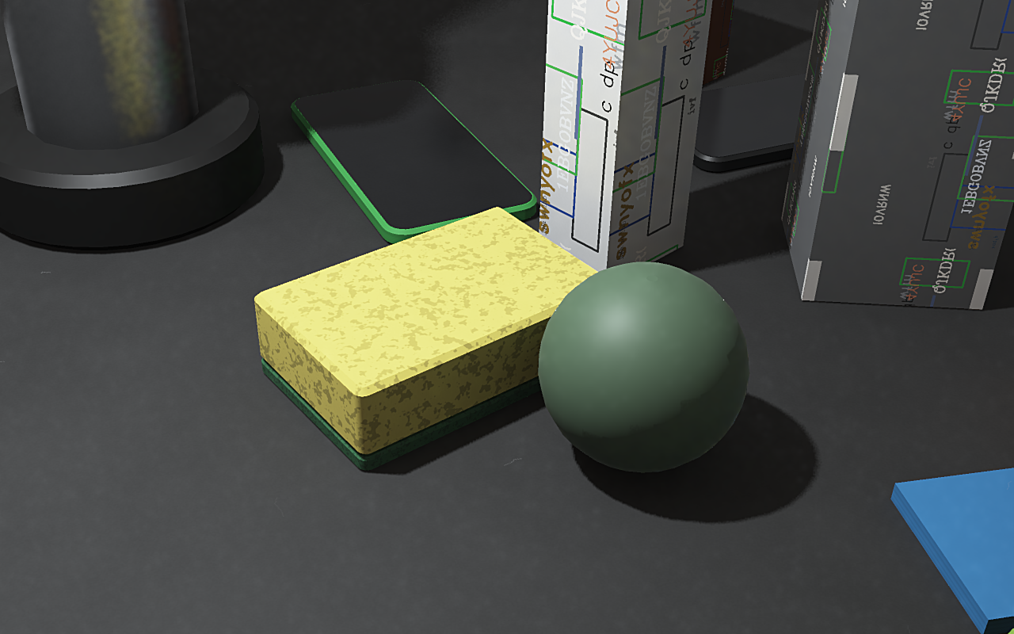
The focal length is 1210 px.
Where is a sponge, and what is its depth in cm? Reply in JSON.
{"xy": [417, 334], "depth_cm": 39.8}
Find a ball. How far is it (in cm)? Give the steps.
Location: (643, 367)
Edges: (547, 410), (739, 323)
Size in the image = √((739 − 547)² + (410 − 323)²) = 211 px
Real size ≈ 6.4 cm
Distance from the camera = focal length × real size / size in the image = 1210 × 6.4 / 211 = 36.7 cm
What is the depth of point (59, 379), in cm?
42.9
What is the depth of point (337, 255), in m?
0.50
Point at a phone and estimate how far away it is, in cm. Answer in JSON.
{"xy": [408, 158], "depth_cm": 55.6}
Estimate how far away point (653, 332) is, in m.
0.35
